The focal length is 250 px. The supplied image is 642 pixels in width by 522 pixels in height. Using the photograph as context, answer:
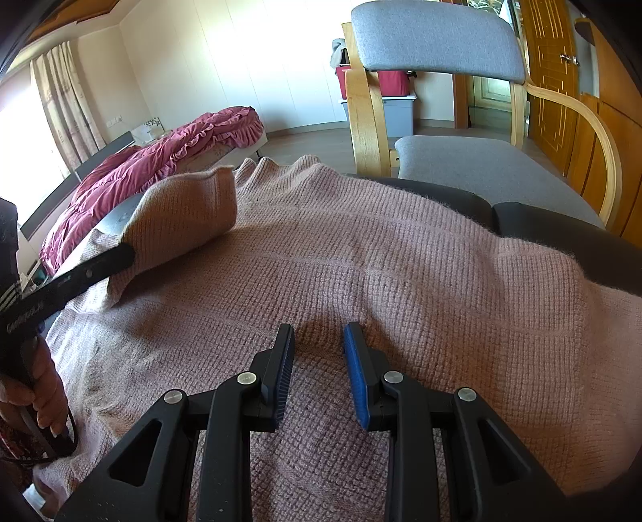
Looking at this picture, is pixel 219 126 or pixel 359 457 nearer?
pixel 359 457

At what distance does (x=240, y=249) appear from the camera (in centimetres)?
17.7

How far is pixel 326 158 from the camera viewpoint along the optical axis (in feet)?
5.179

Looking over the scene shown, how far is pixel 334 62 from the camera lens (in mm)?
1359

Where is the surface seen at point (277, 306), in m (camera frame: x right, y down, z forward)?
(-0.021, 0.022, 0.132)

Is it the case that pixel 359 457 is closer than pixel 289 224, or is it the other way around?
pixel 359 457

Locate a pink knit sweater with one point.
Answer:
[381,257]

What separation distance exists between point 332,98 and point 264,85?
2.240 ft

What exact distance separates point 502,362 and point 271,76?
99.28 inches

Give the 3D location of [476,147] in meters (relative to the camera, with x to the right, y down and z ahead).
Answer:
(0.353, -0.262, 0.409)

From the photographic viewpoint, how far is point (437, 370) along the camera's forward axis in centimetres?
9.1

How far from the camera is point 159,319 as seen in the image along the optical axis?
0.149 metres

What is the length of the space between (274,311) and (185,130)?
1.581 m

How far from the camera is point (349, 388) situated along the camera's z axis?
9.5 cm

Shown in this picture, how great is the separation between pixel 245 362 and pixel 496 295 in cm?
13.6

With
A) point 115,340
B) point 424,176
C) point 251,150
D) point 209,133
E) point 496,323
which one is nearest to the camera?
point 496,323

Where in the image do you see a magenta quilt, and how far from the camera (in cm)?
(161, 157), 95.9 cm

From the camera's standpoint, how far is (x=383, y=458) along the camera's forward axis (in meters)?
0.073

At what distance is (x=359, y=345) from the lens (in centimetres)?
9.4
